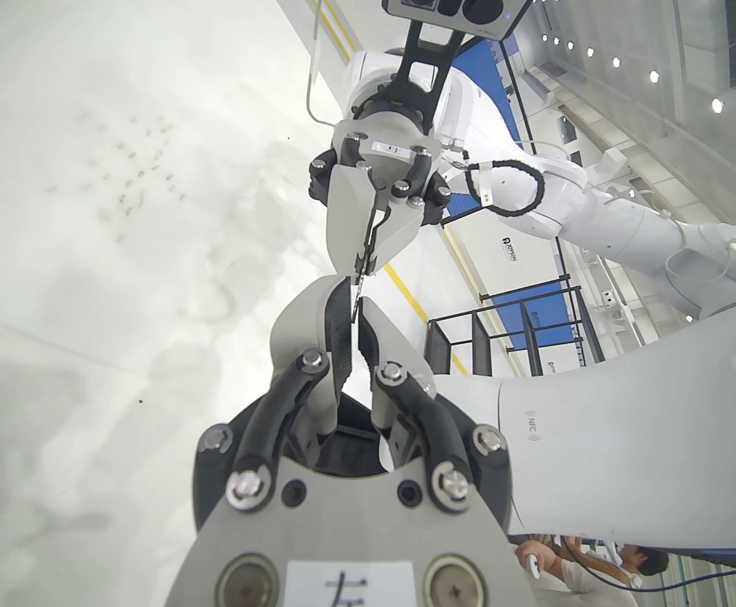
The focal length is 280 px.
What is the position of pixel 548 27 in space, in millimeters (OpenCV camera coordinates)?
(3538, -5118, 4565)

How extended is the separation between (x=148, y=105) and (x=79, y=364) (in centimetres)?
22.7

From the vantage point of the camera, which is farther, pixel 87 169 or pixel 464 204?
pixel 464 204

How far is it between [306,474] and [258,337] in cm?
24.0

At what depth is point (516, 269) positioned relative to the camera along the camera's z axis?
379.2 centimetres

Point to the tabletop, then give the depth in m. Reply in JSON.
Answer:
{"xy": [115, 173], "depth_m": 0.201}

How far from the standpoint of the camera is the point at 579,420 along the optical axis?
32.3 centimetres

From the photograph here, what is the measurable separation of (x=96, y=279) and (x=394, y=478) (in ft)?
0.76

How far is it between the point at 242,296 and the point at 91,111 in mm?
188

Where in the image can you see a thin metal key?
(356, 306)

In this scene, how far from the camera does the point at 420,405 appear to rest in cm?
7.8

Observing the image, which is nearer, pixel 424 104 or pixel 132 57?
pixel 424 104

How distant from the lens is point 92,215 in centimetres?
18.5

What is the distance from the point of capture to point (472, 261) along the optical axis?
3907 mm

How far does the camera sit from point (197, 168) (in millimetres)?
262

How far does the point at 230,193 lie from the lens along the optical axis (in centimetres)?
29.0

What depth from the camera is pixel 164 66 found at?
0.25 metres

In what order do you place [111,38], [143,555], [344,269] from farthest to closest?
[111,38], [143,555], [344,269]

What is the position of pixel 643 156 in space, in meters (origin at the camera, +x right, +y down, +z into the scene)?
(4.450, -2.291, 3.891)
